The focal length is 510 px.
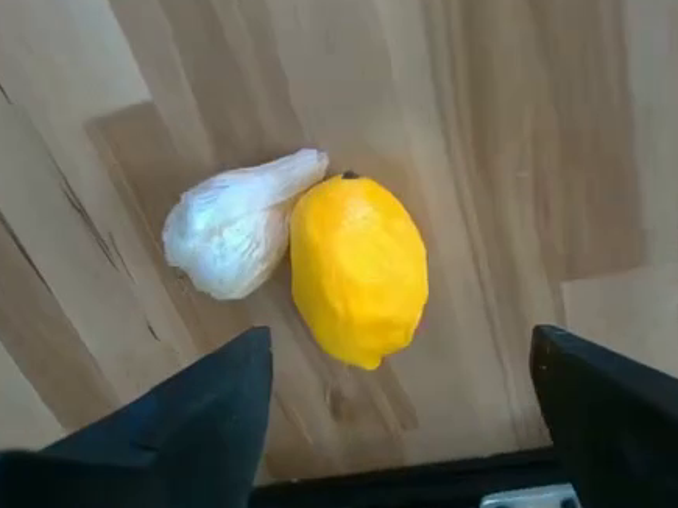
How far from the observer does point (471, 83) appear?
172mm

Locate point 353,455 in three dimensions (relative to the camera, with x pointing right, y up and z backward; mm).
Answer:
(7, -103, -255)

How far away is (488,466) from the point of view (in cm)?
23.7

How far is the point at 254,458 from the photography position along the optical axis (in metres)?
0.092

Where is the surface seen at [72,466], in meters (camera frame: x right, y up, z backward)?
(-0.022, -0.018, -0.043)

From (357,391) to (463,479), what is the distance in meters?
0.066

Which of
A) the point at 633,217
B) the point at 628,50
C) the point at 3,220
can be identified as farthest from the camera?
the point at 3,220

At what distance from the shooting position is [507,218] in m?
0.190

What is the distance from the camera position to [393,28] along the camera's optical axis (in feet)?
0.551

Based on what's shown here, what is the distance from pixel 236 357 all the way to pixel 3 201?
7.33 inches

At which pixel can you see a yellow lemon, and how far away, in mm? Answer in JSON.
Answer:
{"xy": [357, 268], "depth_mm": 159}

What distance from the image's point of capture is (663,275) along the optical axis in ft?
0.625

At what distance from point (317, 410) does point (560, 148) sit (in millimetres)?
160

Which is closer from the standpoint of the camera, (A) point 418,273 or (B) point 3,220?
(A) point 418,273

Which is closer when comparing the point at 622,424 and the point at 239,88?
the point at 622,424

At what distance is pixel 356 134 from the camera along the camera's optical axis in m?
0.185

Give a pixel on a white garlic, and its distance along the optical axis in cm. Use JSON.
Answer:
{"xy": [229, 236], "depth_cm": 16.6}

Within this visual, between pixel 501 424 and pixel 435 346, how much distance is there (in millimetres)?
54

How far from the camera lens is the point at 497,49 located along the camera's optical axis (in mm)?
166
